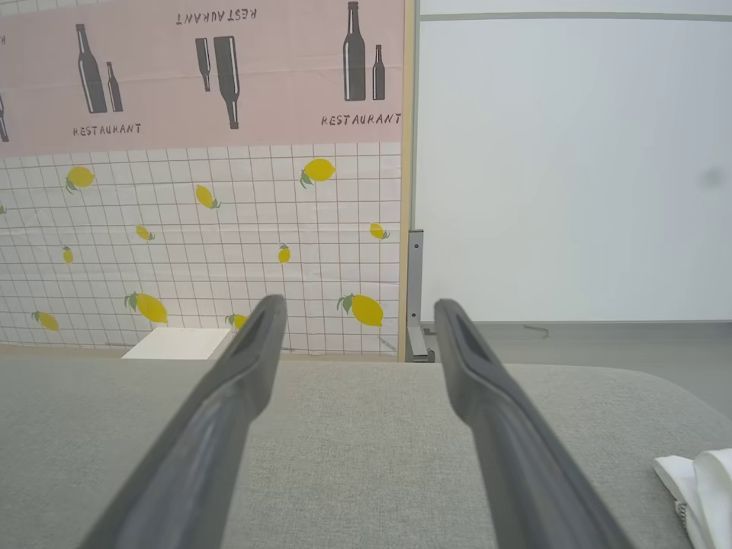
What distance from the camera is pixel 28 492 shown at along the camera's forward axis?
28.6 centimetres

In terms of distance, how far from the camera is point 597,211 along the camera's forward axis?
1023 mm

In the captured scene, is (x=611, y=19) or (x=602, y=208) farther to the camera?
(x=602, y=208)

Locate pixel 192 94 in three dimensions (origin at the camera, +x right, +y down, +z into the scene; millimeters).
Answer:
(-389, -403, 818)

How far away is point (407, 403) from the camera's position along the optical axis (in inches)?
15.72

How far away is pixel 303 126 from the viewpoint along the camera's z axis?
32.92 inches

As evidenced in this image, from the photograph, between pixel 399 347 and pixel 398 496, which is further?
pixel 399 347

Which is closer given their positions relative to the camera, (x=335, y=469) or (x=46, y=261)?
(x=335, y=469)

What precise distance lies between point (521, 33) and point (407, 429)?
0.942 metres

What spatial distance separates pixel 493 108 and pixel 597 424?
0.804 meters

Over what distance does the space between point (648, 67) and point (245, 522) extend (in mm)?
1192

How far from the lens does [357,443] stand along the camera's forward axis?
1.122 ft

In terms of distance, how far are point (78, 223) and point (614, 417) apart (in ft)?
3.850

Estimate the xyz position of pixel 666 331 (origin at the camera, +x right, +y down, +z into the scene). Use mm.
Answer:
(909, 173, 1164)

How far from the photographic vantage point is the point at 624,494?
0.296 m

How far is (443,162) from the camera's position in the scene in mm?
995

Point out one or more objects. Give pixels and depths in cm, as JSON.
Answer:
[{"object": "plain white partition", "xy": [605, 168], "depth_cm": 98.2}]

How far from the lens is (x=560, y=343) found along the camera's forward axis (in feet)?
3.893
